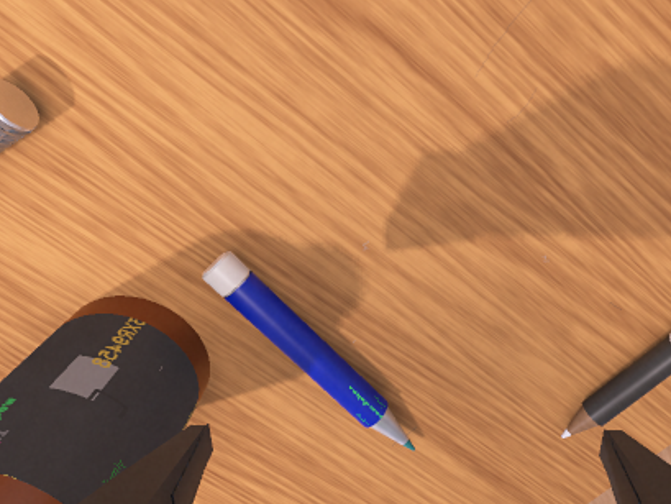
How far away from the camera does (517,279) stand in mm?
222

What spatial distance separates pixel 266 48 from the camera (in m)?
0.199

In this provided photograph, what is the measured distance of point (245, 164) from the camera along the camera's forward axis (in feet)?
0.713

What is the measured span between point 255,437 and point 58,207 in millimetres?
133

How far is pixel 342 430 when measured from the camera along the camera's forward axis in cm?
26.5

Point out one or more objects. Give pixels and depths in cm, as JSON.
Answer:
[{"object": "bottle", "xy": [25, 471], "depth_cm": 16.4}, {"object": "marker", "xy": [302, 345], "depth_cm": 23.1}]

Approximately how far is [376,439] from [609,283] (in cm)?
12.9

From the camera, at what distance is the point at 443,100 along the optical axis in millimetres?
198

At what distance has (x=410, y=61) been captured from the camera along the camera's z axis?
194 millimetres

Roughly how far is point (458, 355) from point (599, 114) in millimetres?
114

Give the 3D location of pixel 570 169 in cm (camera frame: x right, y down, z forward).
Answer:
(8.8, -3.1, 20.1)

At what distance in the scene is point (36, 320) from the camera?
0.259 meters

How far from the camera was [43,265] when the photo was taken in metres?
0.247

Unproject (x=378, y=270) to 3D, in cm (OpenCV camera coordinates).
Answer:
(1.8, 0.7, 22.8)
